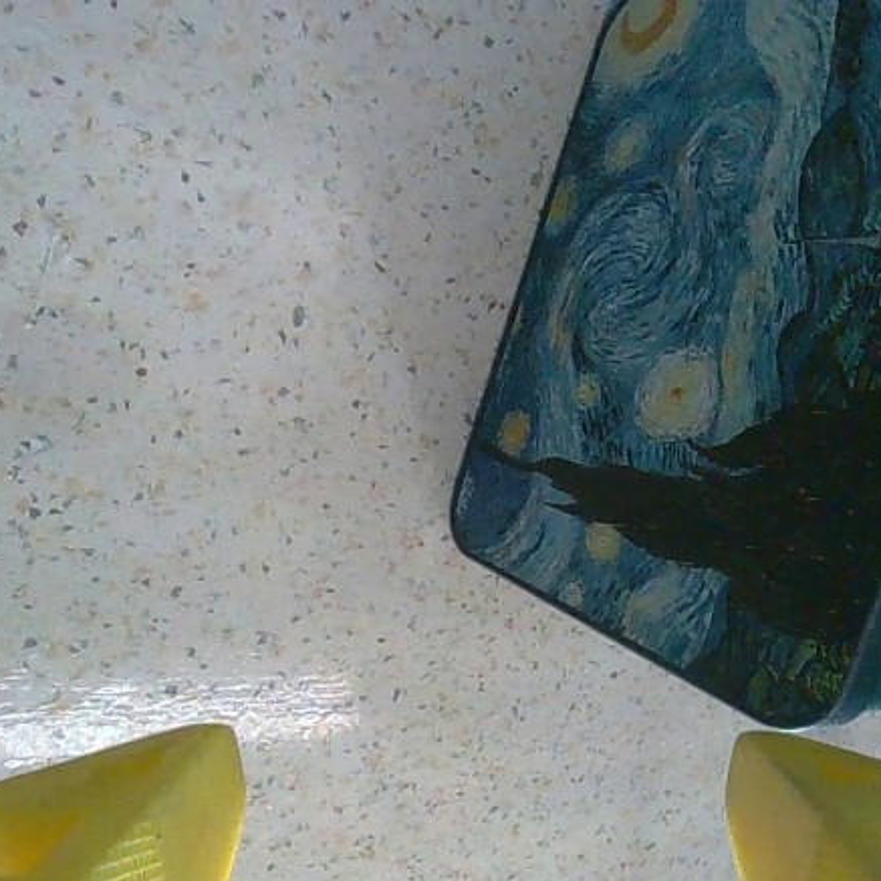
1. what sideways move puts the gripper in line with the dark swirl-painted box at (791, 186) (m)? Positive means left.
-0.068
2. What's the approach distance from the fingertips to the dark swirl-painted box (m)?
0.120
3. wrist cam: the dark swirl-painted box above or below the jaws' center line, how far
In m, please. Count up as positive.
0.053
